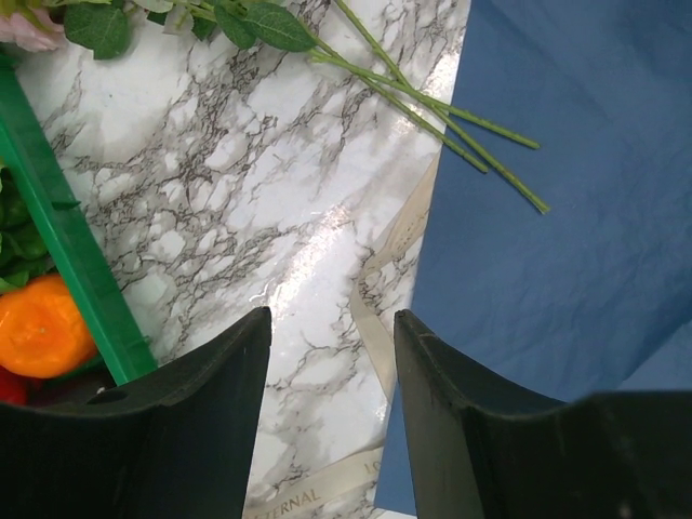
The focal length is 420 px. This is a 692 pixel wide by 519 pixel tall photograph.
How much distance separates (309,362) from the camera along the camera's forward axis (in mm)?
359

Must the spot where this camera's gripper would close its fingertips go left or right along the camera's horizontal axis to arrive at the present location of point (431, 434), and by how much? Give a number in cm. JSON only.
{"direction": "right", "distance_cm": 2.3}

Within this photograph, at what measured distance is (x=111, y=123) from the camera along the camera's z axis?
35.0 cm

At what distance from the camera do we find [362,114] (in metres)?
0.336

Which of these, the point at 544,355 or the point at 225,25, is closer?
the point at 225,25

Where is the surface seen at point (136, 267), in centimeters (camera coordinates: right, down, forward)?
(-18.2, 0.2, 36.1)

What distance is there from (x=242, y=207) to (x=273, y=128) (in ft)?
0.225

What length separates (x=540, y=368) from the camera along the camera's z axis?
0.345 meters

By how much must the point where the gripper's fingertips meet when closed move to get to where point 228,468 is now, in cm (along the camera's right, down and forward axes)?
(-2.1, 2.8, -5.3)

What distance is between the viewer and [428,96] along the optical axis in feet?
1.076

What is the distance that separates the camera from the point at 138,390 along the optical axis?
3.10 inches

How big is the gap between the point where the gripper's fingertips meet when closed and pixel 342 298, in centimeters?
20.3

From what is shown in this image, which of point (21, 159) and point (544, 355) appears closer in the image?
point (21, 159)

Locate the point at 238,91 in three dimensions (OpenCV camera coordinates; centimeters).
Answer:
(-8.9, -14.0, 34.1)

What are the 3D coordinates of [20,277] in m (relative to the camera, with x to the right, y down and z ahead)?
(-0.237, 0.009, 0.302)

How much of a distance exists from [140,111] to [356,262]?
0.218 m

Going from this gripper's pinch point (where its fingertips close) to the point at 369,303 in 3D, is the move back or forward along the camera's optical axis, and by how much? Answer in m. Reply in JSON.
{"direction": "forward", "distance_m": 0.201}

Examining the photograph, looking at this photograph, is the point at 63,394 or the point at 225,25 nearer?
the point at 225,25

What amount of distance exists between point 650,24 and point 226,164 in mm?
343

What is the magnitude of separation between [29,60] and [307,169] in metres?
0.250

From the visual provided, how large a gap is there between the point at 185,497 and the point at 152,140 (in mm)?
339

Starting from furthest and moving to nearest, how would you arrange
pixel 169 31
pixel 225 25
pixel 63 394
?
pixel 63 394 > pixel 169 31 > pixel 225 25

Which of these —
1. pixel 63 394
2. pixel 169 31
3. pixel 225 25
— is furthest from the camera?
pixel 63 394

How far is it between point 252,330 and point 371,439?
0.279 m

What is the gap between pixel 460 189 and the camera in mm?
337

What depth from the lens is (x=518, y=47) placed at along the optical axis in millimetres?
324

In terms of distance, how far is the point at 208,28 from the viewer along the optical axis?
32.2 centimetres
